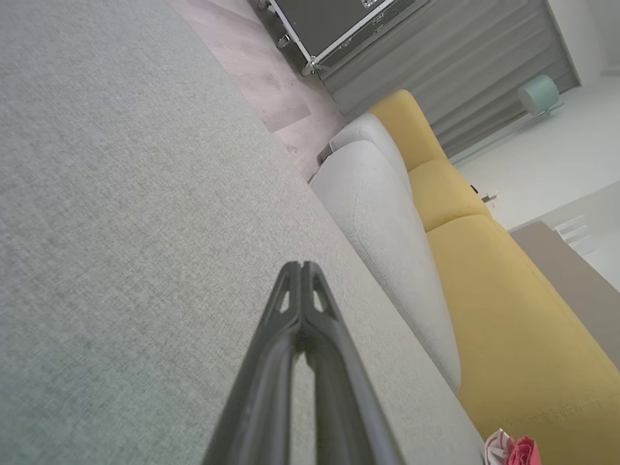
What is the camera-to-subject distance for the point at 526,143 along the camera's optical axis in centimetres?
270.0

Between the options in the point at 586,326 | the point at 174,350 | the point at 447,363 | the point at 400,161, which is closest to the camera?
the point at 174,350

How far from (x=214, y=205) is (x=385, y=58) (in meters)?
3.552

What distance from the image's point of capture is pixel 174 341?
0.140m

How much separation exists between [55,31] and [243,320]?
0.649 feet

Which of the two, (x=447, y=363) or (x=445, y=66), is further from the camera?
(x=445, y=66)

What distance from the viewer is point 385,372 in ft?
0.970

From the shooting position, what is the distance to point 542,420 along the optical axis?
0.692 meters

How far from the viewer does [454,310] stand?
1.091m

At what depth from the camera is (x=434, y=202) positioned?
191.8 centimetres

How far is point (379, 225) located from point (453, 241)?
911 millimetres

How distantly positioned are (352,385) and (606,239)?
2.280 m

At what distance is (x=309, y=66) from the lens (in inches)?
97.91

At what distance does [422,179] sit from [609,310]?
1.451 meters

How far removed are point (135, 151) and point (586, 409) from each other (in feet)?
3.150

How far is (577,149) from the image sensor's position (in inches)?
83.60

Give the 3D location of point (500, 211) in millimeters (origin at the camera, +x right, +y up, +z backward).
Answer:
(1211, 134, -2047)

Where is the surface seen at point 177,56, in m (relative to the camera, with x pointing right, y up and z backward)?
(-0.119, 0.158, -0.282)

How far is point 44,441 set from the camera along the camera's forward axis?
89mm

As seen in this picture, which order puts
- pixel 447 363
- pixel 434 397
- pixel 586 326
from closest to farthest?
1. pixel 434 397
2. pixel 447 363
3. pixel 586 326

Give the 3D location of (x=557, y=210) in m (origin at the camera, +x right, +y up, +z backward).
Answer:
(1.344, 0.122, -1.737)

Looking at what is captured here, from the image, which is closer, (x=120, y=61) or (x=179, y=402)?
(x=179, y=402)

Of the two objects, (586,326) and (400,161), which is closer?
(586,326)
